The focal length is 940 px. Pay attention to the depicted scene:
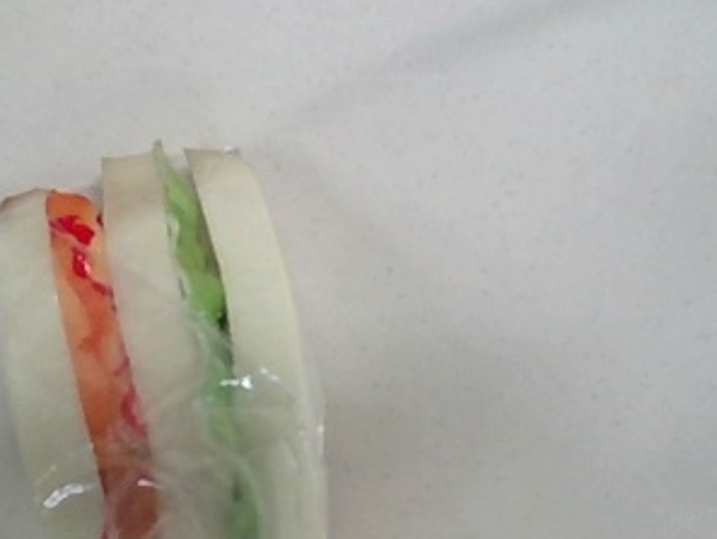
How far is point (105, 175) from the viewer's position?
17.9cm

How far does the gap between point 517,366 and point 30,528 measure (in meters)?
0.112

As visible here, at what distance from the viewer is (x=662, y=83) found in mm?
200

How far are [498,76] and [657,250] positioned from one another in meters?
0.049

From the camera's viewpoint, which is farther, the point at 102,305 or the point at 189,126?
the point at 189,126

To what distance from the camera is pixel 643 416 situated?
8.08 inches

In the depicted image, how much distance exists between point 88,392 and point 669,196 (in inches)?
4.94

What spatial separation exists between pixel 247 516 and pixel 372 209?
8.1 centimetres

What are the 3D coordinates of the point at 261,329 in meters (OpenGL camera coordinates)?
(-0.016, -0.010, -0.156)

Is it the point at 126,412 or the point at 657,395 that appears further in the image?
the point at 657,395

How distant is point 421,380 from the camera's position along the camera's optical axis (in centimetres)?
20.1

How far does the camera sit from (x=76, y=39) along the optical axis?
19.1 cm

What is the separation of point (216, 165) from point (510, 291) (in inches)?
2.67

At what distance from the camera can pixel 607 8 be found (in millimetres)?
198

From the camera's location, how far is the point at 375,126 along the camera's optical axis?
0.646 feet

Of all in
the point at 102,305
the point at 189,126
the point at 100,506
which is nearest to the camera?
the point at 100,506

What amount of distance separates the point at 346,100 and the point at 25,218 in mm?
69

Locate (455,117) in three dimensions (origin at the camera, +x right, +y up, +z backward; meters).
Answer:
(0.019, 0.031, -0.198)

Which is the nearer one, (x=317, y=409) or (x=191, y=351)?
(x=191, y=351)

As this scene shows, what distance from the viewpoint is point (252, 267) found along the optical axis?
6.42 inches

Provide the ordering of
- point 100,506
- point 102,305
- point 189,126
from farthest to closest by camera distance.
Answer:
point 189,126, point 102,305, point 100,506

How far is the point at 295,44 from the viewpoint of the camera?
19.5 centimetres

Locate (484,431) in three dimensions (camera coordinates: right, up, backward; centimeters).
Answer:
(2.7, -3.5, -20.3)
